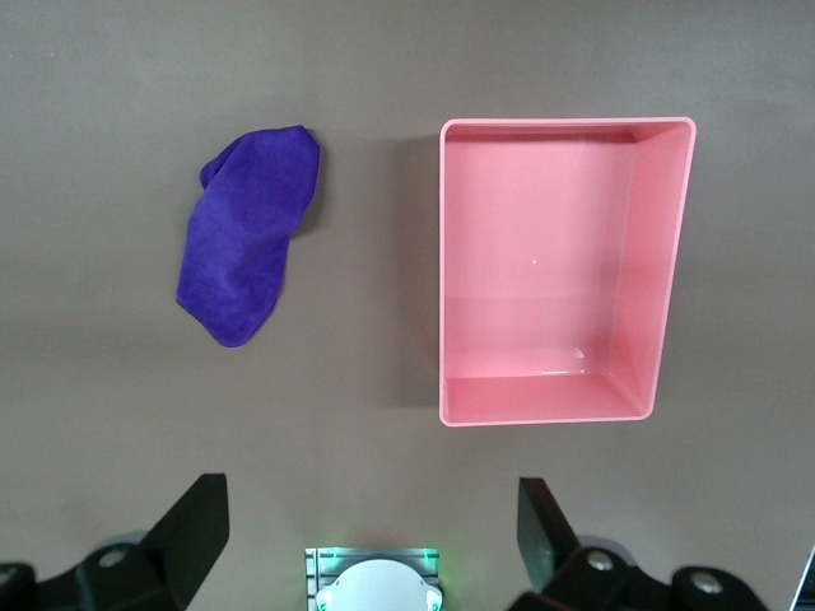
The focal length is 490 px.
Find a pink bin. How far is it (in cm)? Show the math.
Pixel: (562, 209)
Endpoints: (441, 272), (673, 272)
Size in pixels = 673 - 441 = 232 px
Actual size: about 24.8 cm
Depth = focal length * actual size / size in pixels = 490 * 24.8 / 232 = 52.4 cm
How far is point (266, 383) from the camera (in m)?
0.635
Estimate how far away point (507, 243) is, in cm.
57.9
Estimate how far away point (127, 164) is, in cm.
54.5
